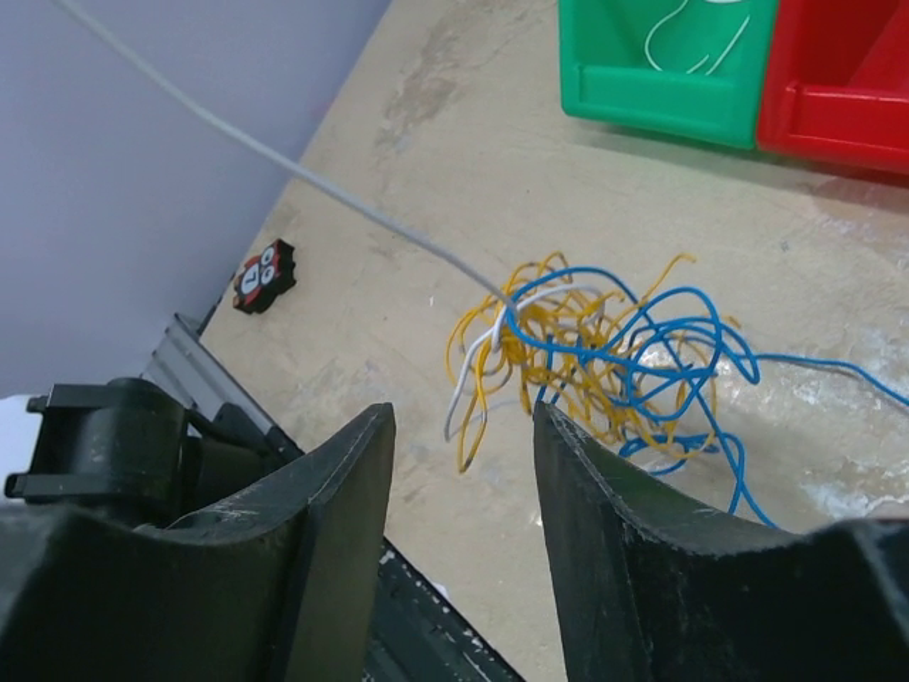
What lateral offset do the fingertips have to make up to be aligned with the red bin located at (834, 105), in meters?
right 0.150
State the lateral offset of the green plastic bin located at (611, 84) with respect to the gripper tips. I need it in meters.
right 0.080
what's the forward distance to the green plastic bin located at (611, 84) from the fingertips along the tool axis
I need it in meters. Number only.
0.221
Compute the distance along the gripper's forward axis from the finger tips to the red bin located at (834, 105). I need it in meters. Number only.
0.137
